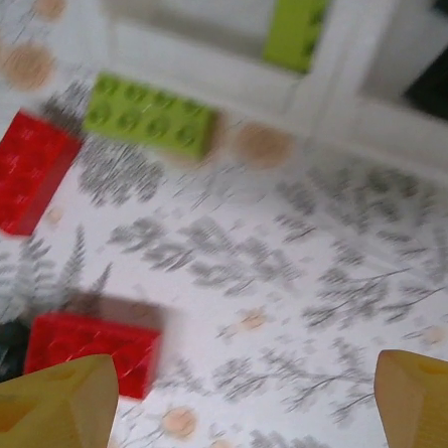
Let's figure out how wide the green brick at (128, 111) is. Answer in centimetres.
2.9 cm.
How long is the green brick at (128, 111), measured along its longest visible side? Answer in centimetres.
6.6 cm.
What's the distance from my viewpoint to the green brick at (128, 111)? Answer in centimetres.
20.5 cm.
